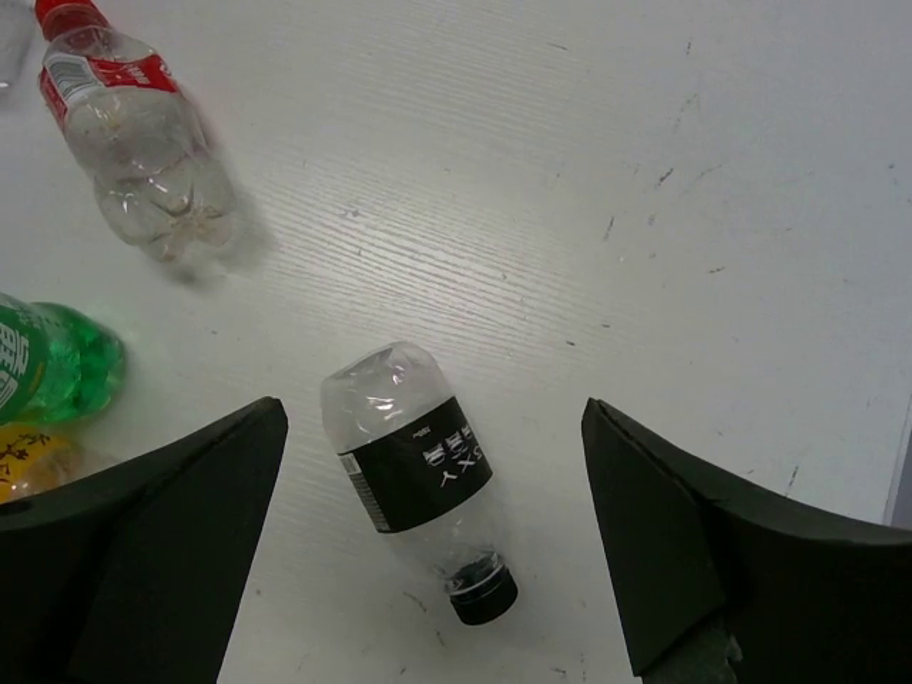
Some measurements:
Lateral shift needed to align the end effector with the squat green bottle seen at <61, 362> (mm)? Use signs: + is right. -176
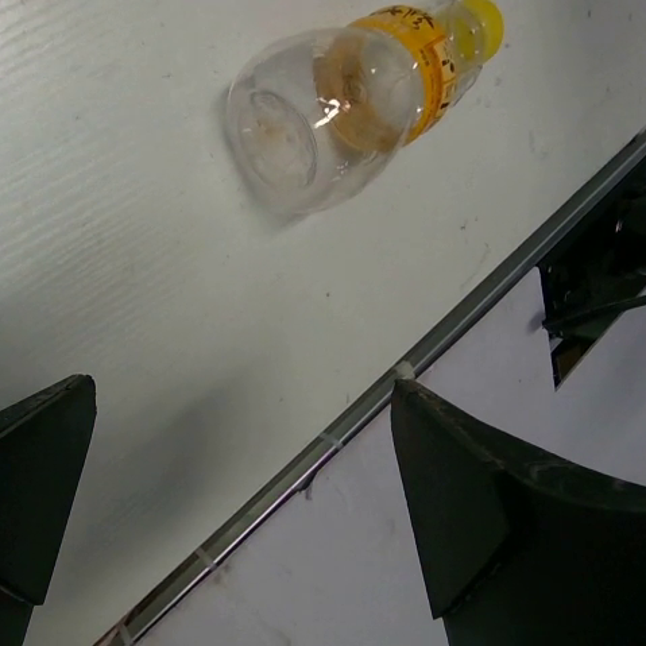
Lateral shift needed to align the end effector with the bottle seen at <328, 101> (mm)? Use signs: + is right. 33
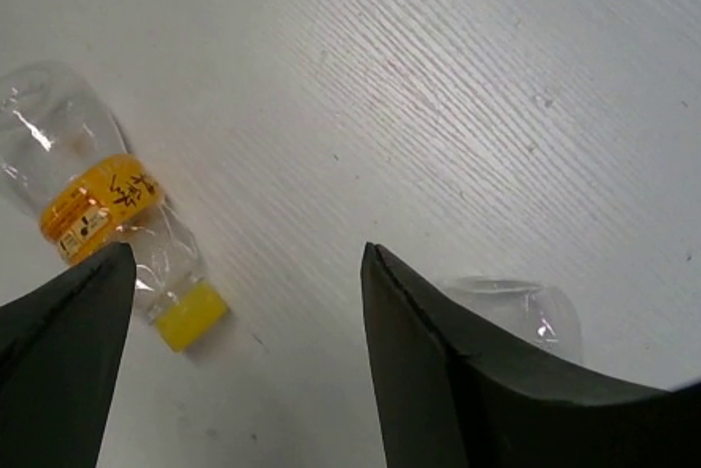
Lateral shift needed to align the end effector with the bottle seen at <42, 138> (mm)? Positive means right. -119
